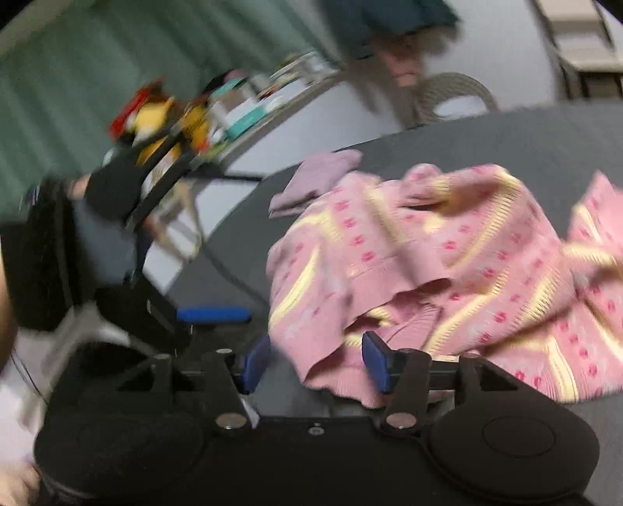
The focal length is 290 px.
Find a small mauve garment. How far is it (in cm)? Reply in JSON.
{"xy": [315, 181], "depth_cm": 48.0}
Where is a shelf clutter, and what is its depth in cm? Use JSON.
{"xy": [187, 117], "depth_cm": 97.5}
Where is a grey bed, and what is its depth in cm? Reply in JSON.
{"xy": [506, 132], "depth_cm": 33.3}
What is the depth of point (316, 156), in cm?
57.5
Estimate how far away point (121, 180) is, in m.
0.166
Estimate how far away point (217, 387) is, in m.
0.070
